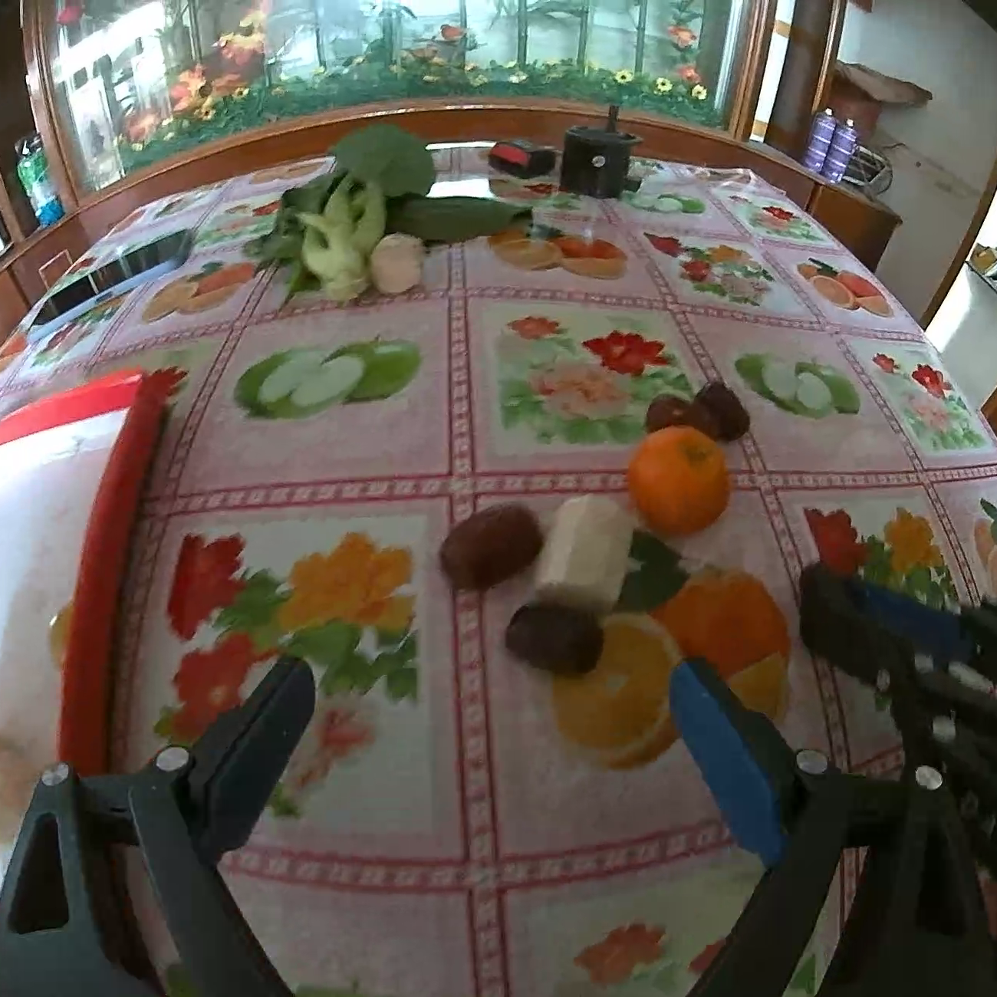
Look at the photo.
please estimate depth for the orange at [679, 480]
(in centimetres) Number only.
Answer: 13.5
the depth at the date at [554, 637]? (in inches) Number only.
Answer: 4.8
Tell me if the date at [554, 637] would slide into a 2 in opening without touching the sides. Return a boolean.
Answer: true
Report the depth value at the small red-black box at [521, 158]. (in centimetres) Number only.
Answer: 32.5
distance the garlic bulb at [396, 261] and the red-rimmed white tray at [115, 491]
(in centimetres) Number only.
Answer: 16.8
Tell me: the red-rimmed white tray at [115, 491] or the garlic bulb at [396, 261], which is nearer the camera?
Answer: red-rimmed white tray
